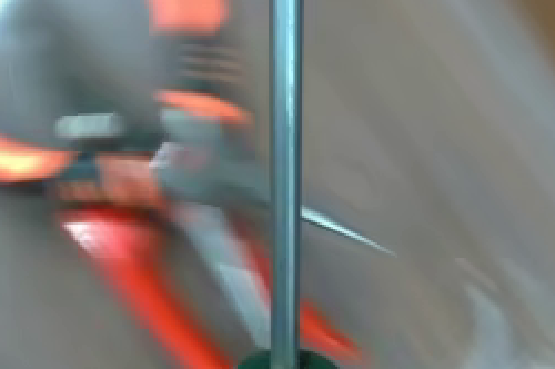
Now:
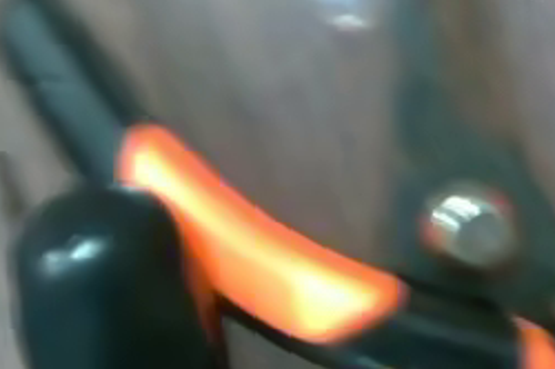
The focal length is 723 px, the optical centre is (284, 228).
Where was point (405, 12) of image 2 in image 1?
[40, 40]
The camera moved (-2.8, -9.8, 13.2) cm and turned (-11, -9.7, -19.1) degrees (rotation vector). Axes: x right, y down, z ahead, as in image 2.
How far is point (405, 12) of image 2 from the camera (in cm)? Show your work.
In image 1: (40, 40)
Lens distortion: small
Corrected for the turn = (40, 40) rotated by (11, 9.7, 19.1) degrees = (255, -161)
Parallax in y = -161 - 12 = -173 px
Pixels from centre = -161 - 228 = -389 px
Depth = (focal length × move down - pixels from centre × move ahead) / parallax = (723 × (-9.8) - (-389) × 13.2) / (-173) = (-7085.4 - (-5134.8)) / (-173) = -1950.6 / (-173) = 11.3 cm
